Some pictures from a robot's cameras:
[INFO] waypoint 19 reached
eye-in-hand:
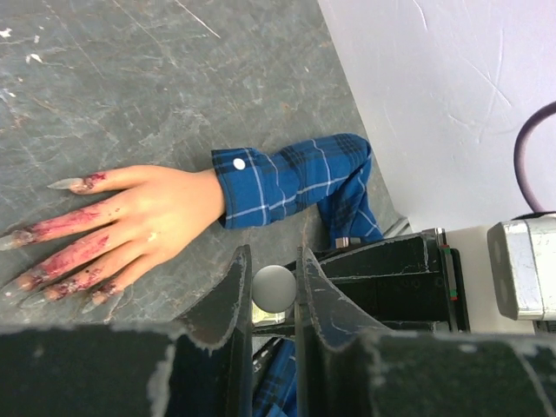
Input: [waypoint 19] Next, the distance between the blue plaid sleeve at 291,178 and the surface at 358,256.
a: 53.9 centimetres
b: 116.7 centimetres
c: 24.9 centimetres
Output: c
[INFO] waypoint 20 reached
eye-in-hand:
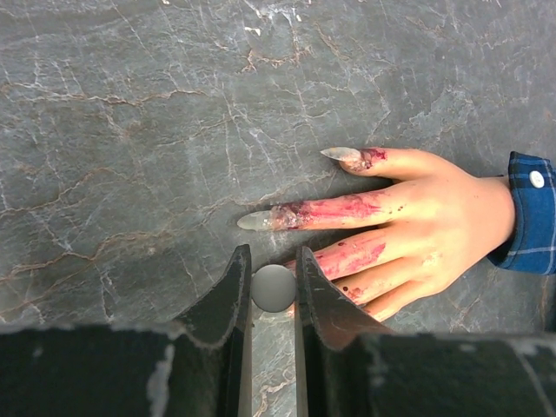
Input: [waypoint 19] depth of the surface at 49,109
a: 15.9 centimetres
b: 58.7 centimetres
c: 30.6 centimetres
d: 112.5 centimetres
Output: c
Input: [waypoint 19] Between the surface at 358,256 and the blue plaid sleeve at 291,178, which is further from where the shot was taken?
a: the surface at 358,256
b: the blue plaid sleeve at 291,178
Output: b
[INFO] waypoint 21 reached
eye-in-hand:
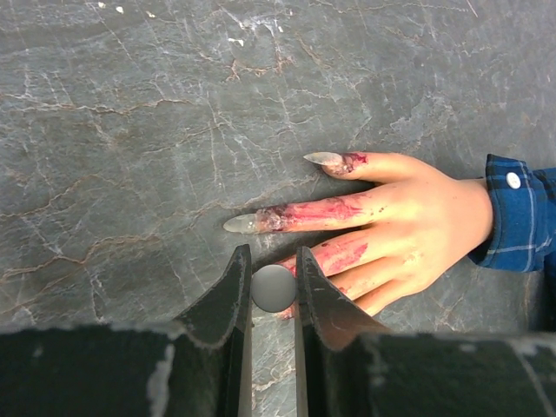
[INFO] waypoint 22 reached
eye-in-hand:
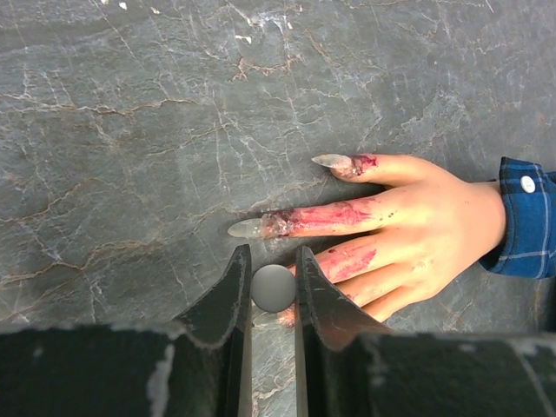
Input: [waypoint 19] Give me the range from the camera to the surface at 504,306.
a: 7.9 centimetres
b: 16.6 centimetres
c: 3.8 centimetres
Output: b
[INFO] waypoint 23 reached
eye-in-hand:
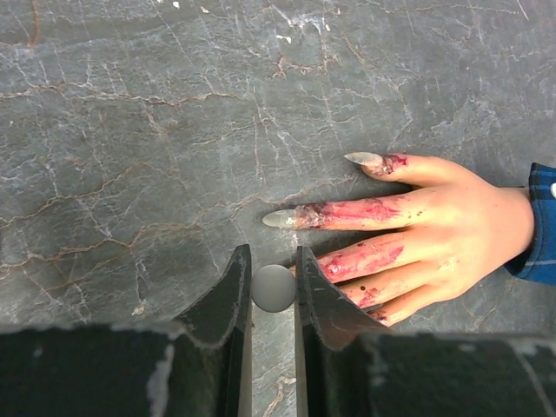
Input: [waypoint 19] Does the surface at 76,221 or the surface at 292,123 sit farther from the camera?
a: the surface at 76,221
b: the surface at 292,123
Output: b
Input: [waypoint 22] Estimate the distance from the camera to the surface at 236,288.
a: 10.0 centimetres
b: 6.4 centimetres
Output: a
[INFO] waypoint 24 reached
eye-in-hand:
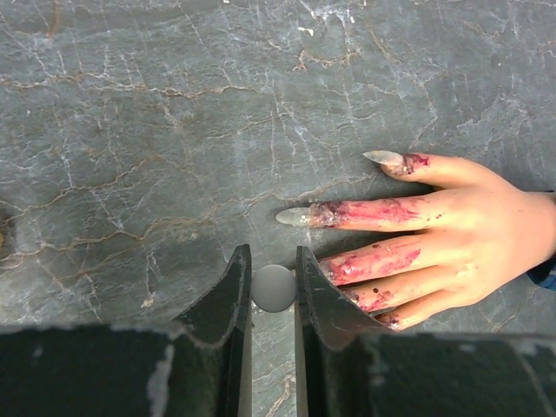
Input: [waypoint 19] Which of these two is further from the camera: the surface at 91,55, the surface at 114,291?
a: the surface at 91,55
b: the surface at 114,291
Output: a
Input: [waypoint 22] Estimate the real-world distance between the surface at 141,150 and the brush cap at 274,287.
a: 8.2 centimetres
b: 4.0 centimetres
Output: a
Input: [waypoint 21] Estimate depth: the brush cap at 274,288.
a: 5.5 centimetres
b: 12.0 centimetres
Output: b
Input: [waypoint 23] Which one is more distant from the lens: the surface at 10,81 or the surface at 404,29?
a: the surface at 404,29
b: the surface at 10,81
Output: a
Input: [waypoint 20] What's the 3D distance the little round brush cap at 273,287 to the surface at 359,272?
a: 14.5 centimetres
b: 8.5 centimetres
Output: b
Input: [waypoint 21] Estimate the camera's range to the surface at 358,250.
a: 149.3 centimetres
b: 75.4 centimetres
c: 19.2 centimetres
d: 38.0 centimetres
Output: c
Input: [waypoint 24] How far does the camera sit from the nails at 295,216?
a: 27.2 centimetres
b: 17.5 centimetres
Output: b
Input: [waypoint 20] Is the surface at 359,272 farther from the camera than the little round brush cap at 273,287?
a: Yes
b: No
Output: a
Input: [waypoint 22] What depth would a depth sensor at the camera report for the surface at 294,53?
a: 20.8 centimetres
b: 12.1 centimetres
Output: a
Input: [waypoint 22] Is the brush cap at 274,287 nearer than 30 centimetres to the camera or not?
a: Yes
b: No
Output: a
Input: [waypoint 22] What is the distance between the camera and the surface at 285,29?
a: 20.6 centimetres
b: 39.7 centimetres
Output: a
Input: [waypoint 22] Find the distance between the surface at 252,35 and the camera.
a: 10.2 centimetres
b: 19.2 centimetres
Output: b
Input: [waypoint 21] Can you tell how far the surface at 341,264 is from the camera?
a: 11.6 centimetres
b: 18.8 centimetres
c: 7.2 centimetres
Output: b
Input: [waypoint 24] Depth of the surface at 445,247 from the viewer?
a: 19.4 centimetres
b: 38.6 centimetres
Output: a
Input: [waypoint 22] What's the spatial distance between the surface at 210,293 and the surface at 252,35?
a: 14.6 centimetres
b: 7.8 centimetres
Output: a
